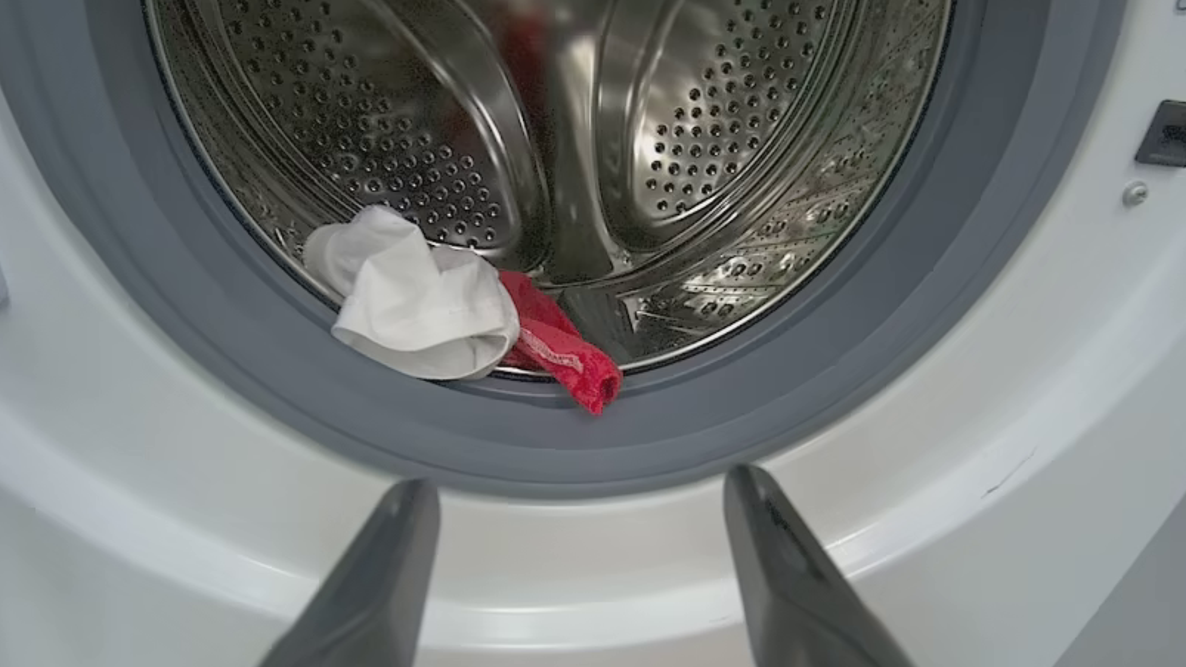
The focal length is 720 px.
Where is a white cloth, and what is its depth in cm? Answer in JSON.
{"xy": [429, 313], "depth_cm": 29.7}
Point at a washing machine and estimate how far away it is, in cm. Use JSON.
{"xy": [928, 129], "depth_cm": 26.0}
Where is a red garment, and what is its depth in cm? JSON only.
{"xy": [553, 350], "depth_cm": 31.6}
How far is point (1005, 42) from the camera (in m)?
0.224
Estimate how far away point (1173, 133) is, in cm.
23.3
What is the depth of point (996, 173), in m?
0.236
